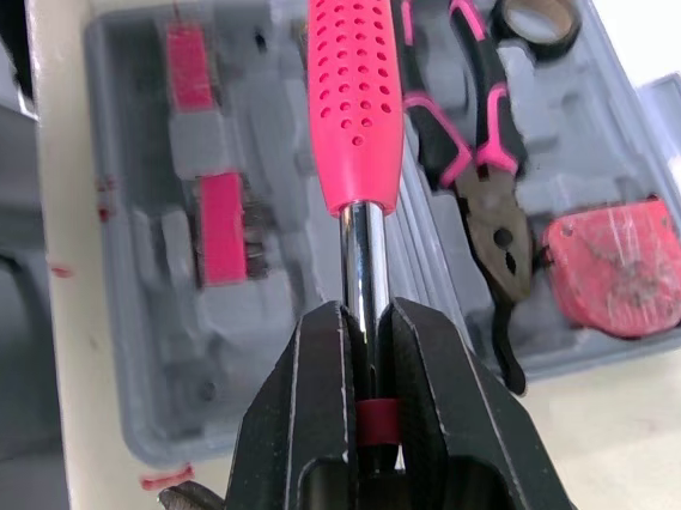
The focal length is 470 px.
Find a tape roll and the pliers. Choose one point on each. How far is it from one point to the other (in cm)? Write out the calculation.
Tape roll: pixel (517, 18), depth ≈ 21.8 cm
Pliers: pixel (482, 176), depth ≈ 20.0 cm
Gap in the image plane ≈ 8.3 cm
Depth gap = 21.8 - 20.0 = 1.8 cm
Straight-line distance = √(gap in the image plane² + depth gap²) = √(8.3² + 1.8²) = 8.5 cm
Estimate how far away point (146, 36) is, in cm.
21.0
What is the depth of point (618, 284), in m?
0.190
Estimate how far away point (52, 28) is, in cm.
22.4
